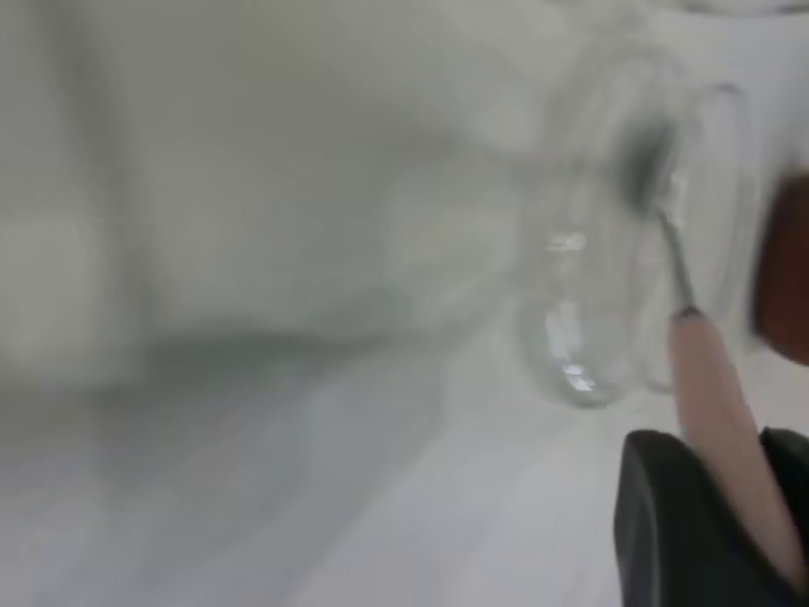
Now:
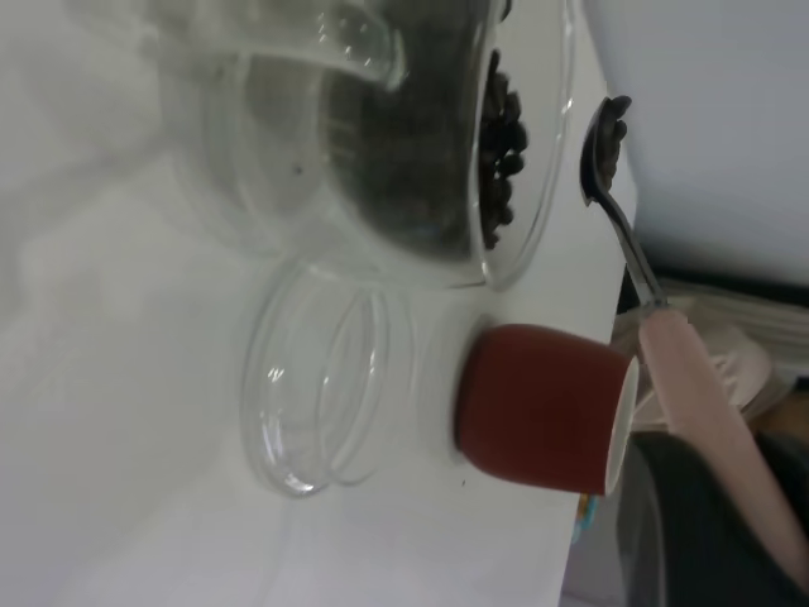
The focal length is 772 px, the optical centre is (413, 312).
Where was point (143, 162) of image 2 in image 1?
out of view
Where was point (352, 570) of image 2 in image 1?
hidden
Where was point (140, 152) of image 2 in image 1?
out of view
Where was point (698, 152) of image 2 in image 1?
out of view
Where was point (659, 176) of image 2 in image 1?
out of view
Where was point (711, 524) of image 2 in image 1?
on the gripper
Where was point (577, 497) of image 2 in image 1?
out of view
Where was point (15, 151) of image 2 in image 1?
out of view
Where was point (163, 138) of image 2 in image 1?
out of view
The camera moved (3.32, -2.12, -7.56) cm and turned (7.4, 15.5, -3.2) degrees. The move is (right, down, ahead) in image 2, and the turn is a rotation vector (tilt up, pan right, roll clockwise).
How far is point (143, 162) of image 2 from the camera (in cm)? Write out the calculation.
Same point in image 1: out of view, so can't triangulate
Depth ≈ 19.4 cm
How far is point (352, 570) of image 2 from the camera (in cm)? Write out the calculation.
Same point in image 1: hidden, so can't triangulate
Depth ≈ 35.2 cm
